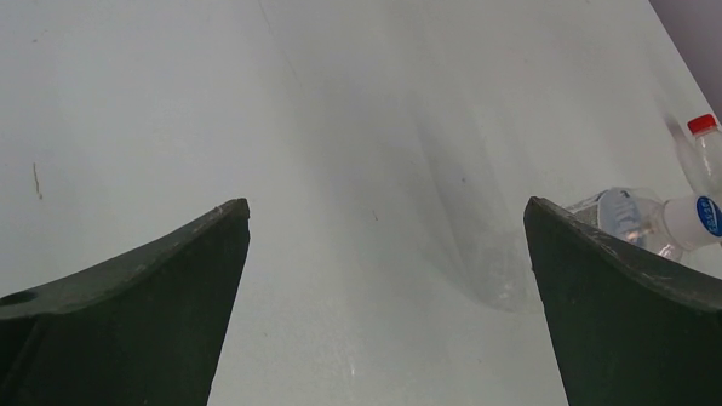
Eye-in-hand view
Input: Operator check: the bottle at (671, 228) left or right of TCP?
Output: Pretty sure it's right.
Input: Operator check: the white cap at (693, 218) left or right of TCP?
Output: Pretty sure it's right.
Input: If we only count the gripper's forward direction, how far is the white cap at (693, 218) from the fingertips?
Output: About 65 mm.
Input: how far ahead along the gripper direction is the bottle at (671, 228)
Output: 65 mm more.
